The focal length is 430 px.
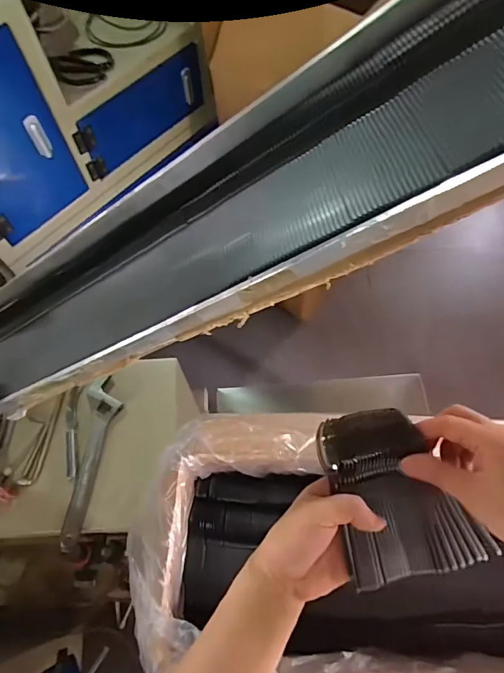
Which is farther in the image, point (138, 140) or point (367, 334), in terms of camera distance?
point (367, 334)

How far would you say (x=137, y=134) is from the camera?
3.369 feet

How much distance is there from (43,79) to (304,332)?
1134mm

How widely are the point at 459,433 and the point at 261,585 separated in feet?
0.62

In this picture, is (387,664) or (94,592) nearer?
(387,664)

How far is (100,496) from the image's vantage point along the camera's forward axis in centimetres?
71.7

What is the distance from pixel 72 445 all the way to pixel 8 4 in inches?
28.42

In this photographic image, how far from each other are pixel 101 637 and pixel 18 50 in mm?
1372

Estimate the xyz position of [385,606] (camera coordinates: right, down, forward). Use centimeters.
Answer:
(19.6, 39.5, 62.7)

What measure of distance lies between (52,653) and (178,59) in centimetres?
139.4

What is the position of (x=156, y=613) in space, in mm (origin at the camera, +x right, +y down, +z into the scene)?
(-105, 304, 471)

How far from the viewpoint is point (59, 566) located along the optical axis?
112.9 cm

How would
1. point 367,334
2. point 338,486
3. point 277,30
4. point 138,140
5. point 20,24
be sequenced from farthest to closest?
point 367,334, point 138,140, point 277,30, point 20,24, point 338,486

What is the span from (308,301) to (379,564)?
1.35 m

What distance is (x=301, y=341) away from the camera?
1.65m

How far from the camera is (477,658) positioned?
0.52 meters

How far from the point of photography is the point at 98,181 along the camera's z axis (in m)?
1.02

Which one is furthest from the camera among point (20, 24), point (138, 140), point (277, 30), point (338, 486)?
point (138, 140)

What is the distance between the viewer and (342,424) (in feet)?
1.18

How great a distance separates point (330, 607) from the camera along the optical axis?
2.107 ft

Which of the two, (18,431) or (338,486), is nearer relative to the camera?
(338,486)

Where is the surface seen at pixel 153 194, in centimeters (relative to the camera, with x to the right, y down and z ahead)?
(-9.2, -13.2, 39.8)

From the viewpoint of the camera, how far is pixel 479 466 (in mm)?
306
